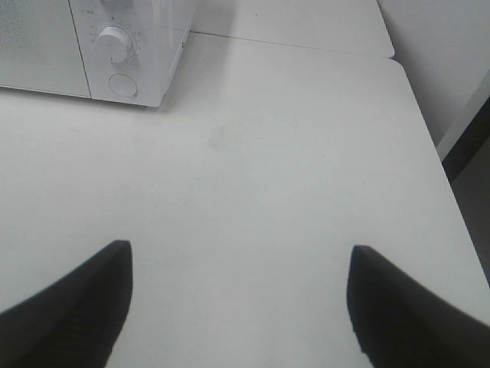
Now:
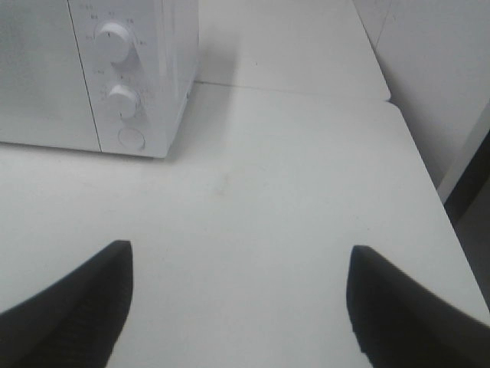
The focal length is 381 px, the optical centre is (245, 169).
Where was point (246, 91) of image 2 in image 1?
[245, 43]
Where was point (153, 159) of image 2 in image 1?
[146, 108]
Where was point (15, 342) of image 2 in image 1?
on the gripper
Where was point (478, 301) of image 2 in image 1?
[470, 258]
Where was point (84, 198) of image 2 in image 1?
[74, 146]
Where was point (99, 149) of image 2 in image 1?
[89, 95]
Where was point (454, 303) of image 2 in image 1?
[445, 258]
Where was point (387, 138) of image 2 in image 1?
[388, 95]
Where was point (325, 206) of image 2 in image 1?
[321, 162]
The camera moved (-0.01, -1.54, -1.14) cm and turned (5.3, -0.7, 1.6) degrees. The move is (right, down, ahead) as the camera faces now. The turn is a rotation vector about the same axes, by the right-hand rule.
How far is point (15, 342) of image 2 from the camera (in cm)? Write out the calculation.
In image 1: it moves with the camera, so can't triangulate
Depth ≈ 6.3 cm
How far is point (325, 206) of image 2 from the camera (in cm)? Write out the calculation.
In image 1: (321, 162)
Lens distortion: small
Corrected for the turn = (321, 162) rotated by (-5.3, 0.7, -1.6) degrees = (326, 195)
Shift in y = 195 − 206 = -11 px
Pixels from centre = 195 − 169 = 26 px
Depth = (focal length × move down − pixels from centre × move ahead) / shift = (381 × (-1.54) − 26 × (-1.14)) / (-11) = (-586.74 − (-29.64)) / (-11) = -557.1 / (-11) = 50.6 cm
